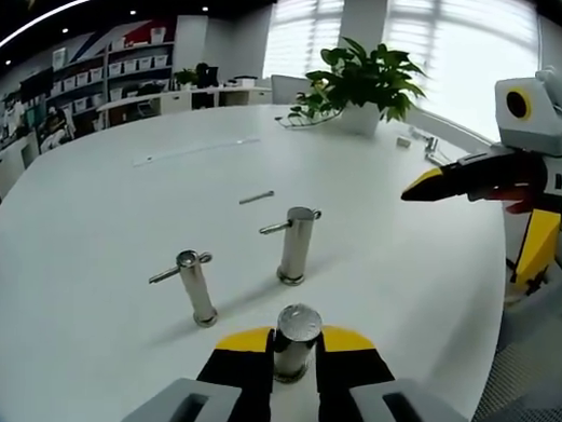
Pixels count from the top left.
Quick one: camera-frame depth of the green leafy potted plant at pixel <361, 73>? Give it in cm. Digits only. 58.8
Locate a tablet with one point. tablet not found
